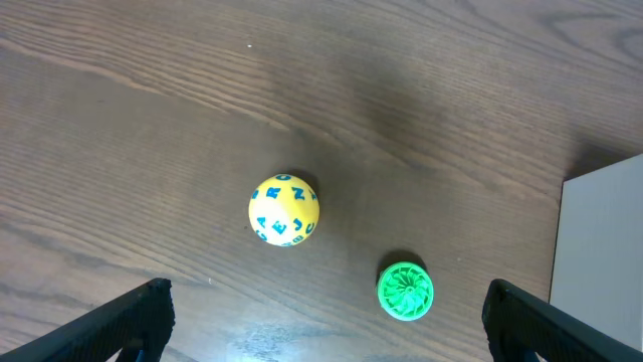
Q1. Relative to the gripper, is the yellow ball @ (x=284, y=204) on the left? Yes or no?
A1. yes

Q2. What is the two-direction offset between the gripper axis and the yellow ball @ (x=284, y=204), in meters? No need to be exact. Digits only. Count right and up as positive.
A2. -0.03, -0.07

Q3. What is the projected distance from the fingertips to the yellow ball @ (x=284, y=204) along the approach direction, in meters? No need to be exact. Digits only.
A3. 0.17

